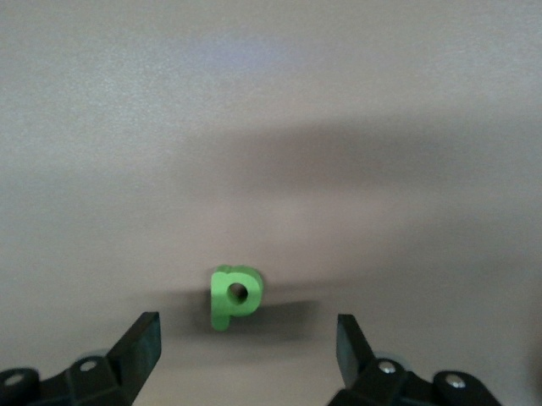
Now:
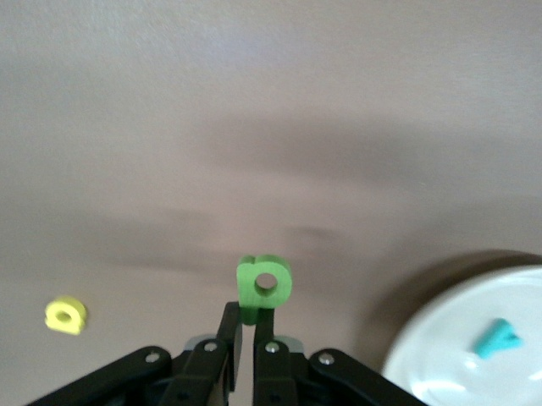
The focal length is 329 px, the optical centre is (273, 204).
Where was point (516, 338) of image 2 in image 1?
out of view
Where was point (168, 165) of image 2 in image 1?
[230, 212]
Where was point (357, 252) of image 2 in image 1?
[512, 265]
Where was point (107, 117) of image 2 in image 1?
[143, 171]
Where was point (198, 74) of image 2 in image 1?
[245, 84]
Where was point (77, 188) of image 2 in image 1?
[125, 270]
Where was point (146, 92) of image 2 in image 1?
[185, 126]
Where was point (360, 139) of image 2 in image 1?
[481, 109]
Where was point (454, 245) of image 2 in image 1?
out of view
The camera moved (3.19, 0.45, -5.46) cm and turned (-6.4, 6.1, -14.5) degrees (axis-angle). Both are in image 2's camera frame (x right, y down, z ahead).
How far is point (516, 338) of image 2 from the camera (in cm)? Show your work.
In image 1: out of view, so can't triangulate
Depth ≈ 23.9 cm
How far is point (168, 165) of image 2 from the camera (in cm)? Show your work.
In image 1: (230, 212)
Lens distortion: small
With the camera's turn undone = (230, 212) rotated by (6.4, -6.1, 14.5) degrees = (198, 159)
Shift in x = 198 - 168 = 30 px
Pixels from centre = 198 - 273 = -75 px
Depth = (focal length * move right - pixels from centre * move ahead) / shift = (329 * 3.19 - (-75) * (-5.46)) / 30 = (1049.51 - 409.5) / 30 = 640.01 / 30 = 21.3 cm
